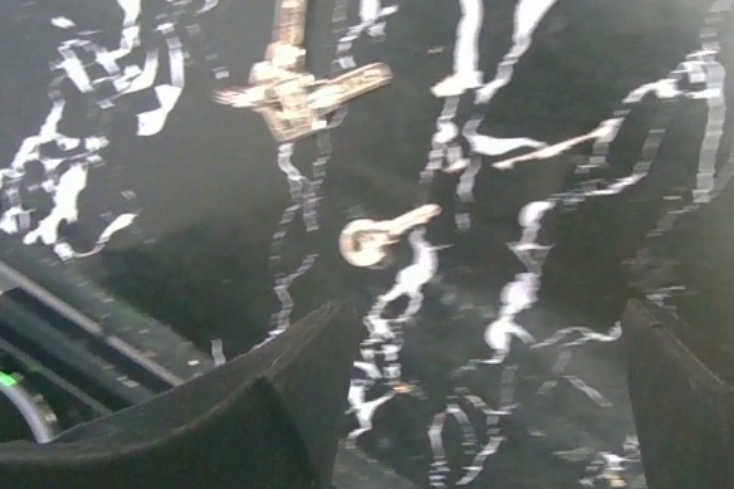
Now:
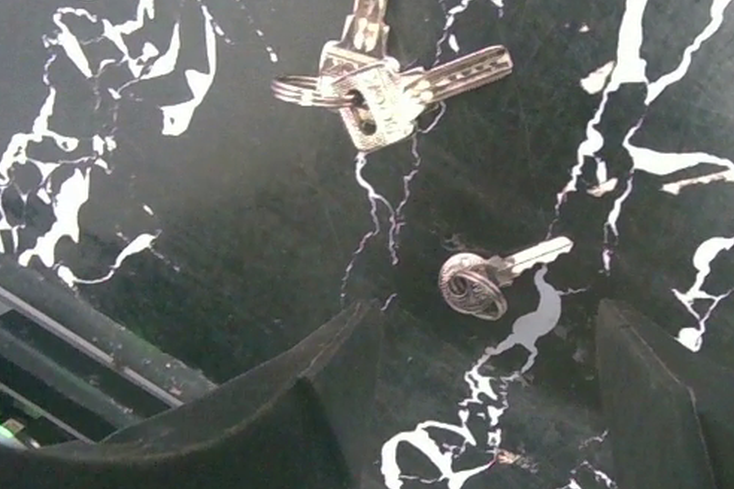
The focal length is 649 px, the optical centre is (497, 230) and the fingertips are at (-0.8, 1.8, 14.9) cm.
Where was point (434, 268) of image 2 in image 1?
[339, 232]
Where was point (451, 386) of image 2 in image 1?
[355, 329]
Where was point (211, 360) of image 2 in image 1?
[175, 315]
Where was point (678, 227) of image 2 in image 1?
[508, 194]
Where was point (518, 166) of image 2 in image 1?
[395, 151]
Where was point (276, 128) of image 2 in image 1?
[223, 128]
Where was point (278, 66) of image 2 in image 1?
[225, 81]
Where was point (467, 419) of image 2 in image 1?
[370, 357]
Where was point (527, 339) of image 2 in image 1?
[411, 287]
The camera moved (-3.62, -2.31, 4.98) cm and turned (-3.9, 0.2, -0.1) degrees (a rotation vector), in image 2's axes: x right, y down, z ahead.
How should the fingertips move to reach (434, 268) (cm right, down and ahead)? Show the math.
Match in image 1: (339, 232)
Lens distortion: small
Corrected for the turn = (339, 232) rotated by (3.9, -0.2, 0.1) degrees = (336, 187)
Parallax in x = 336 − 434 = -98 px
Pixels from centre = 336 − 497 = -161 px
Depth = (focal length × move right − pixels from centre × move ahead) / parallax = (649 × (-3.62) − (-161) × 4.98) / (-98) = (-2349.38 − (-801.78)) / (-98) = -1547.6 / (-98) = 15.8 cm
Right of the camera = (x − centre x) × depth / focal length = (434 − 497) × 15.8 / 649 = -1.5 cm
Down from the camera = (y − centre y) × depth / focal length = (268 − 230) × 15.8 / 649 = 0.9 cm
Offset = (right, down, depth) − fingertips = (-1.5, 0.9, 15.8) − (-0.8, 1.8, 14.9) = (-0.7, -0.9, 0.9) cm
Between the fingers? maybe
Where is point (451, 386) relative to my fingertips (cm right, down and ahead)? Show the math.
Match in image 1: (355, 329)
Lens distortion: small
Corrected for the turn = (355, 329) rotated by (3.9, -0.2, 0.1) degrees = (354, 284)
Parallax in y = 284 − 386 = -102 px
Pixels from centre = 284 − 230 = 54 px
Depth = (focal length × move down − pixels from centre × move ahead) / parallax = (649 × (-2.31) − 54 × 4.98) / (-102) = (-1499.19 − 268.92) / (-102) = -1768.11 / (-102) = 17.3 cm
Right of the camera = (x − centre x) × depth / focal length = (451 − 497) × 17.3 / 649 = -1.2 cm
Down from the camera = (y − centre y) × depth / focal length = (386 − 230) × 17.3 / 649 = 4.2 cm
Offset = (right, down, depth) − fingertips = (-1.2, 4.2, 17.3) − (-0.8, 1.8, 14.9) = (-0.4, 2.4, 2.4) cm
Between the fingers? no
